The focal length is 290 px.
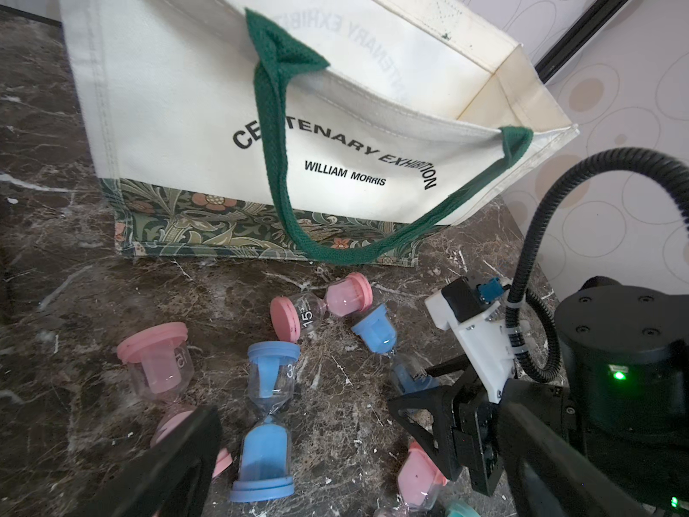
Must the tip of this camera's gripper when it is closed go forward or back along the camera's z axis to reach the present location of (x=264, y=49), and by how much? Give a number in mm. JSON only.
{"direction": "forward", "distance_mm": 22}

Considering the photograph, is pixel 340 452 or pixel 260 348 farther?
pixel 340 452

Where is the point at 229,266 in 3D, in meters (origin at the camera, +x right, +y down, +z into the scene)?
(-0.114, 0.007, 0.296)

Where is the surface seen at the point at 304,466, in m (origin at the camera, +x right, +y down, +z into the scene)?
(-0.033, 0.165, 0.247)

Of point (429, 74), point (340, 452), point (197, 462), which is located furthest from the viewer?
point (429, 74)

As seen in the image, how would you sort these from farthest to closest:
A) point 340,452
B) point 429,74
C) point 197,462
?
point 429,74 → point 340,452 → point 197,462

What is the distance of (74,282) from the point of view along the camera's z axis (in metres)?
0.24

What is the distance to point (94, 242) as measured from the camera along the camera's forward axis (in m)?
0.25

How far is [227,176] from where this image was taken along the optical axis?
8.50 inches

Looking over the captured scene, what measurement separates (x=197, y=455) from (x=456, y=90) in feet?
1.18

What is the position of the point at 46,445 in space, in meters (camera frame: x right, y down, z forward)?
(-0.188, 0.110, 0.192)

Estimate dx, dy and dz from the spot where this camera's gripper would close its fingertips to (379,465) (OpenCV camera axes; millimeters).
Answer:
(29, 133, 178)

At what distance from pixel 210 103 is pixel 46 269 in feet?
0.61

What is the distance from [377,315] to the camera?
0.987ft

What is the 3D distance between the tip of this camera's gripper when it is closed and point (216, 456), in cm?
4.7

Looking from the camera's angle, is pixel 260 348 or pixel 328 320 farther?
pixel 328 320

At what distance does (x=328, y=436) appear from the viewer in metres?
0.27

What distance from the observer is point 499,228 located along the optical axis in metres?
0.57

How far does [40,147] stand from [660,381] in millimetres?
465

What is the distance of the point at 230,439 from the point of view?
9.21 inches

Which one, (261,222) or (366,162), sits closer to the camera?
(366,162)

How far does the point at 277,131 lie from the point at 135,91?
0.263 feet

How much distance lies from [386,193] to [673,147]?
0.55 metres

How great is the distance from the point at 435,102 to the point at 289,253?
0.23 m

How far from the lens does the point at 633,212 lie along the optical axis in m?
0.50

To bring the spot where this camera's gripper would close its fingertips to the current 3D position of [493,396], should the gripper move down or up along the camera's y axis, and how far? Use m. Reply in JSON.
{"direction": "down", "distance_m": 0.046}

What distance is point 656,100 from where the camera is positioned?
0.47m
